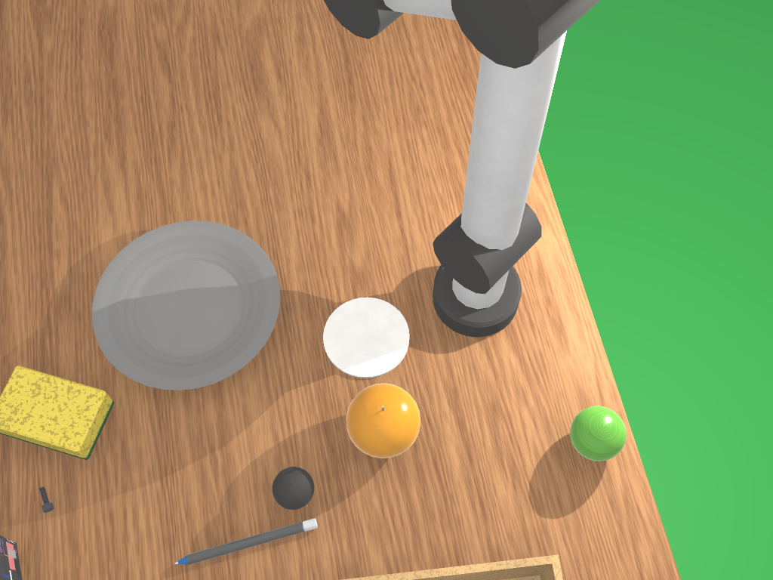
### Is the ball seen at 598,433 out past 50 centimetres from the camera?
Yes.

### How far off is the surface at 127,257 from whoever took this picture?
Somewhere near 101.0 centimetres.

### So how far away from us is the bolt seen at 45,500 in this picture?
Somewhere near 89.4 centimetres.

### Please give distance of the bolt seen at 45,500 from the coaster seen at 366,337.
Somewhere around 37.5 centimetres.

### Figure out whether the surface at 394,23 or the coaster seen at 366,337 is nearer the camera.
Should be the coaster seen at 366,337.

